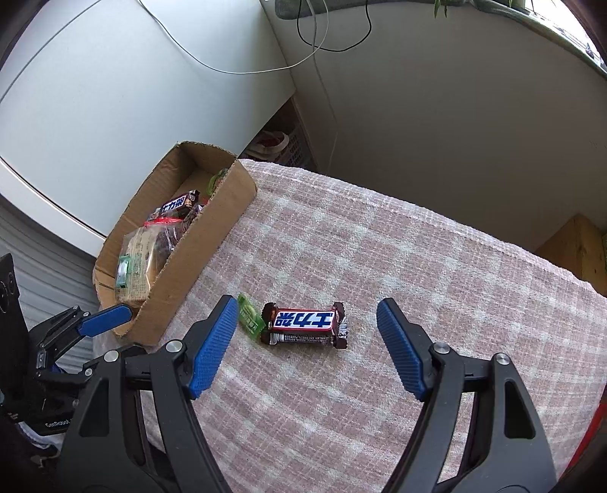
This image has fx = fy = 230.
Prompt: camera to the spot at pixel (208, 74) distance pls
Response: 0.366 m

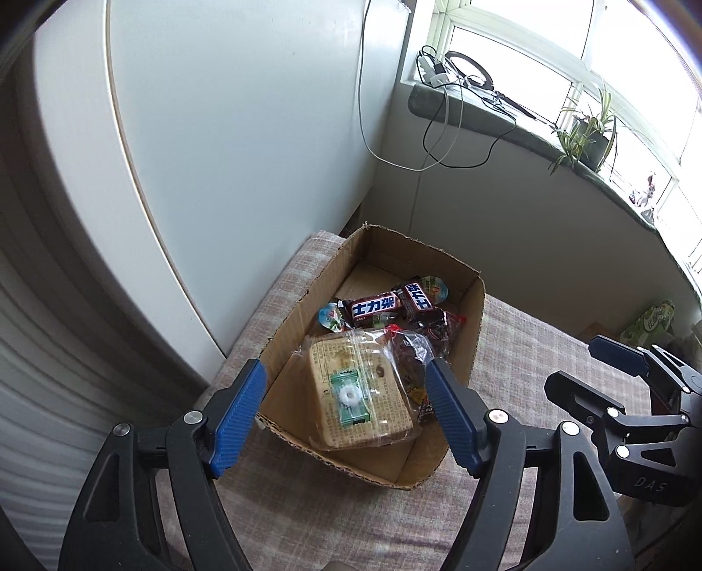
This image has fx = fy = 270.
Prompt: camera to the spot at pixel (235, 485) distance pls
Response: 0.193 m

